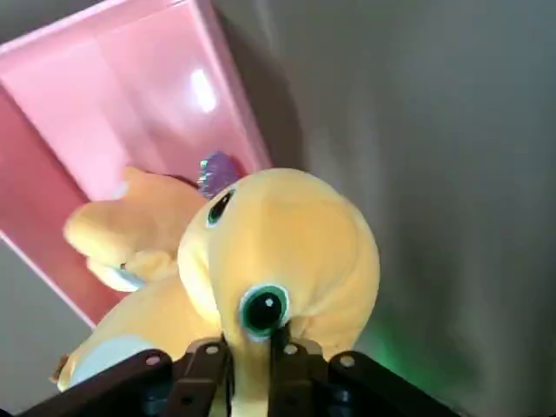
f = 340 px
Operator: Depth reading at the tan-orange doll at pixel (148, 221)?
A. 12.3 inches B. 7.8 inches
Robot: A
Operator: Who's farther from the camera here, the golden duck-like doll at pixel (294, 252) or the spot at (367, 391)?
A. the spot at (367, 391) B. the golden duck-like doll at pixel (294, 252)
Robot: B
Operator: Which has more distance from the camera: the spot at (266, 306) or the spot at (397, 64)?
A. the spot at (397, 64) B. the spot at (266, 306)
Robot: A
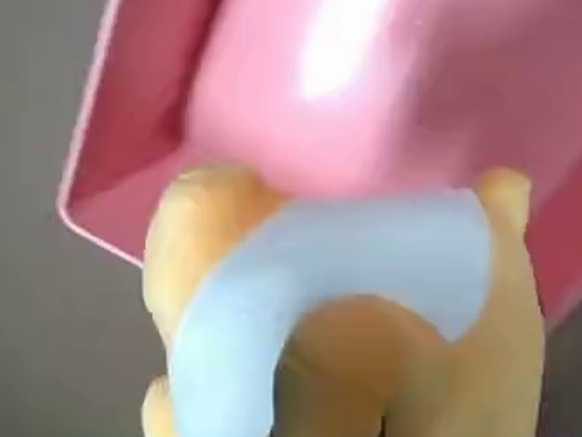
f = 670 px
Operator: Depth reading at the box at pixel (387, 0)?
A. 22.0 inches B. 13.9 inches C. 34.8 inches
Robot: B
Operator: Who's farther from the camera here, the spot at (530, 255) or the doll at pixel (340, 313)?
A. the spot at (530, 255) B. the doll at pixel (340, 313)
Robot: A
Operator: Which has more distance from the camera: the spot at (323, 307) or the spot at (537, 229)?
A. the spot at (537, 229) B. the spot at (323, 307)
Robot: A
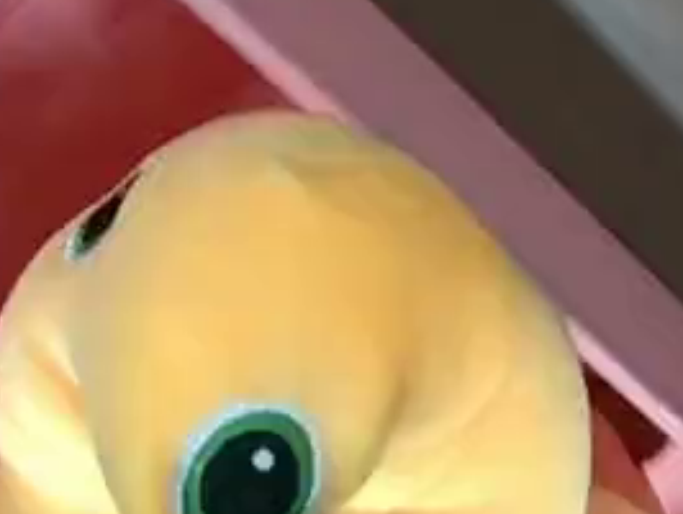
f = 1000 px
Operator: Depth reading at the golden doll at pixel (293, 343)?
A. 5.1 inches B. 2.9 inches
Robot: A
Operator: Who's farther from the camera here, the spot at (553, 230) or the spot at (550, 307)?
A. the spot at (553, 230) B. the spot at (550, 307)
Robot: A
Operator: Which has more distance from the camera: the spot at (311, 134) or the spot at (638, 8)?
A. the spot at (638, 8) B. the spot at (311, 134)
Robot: A
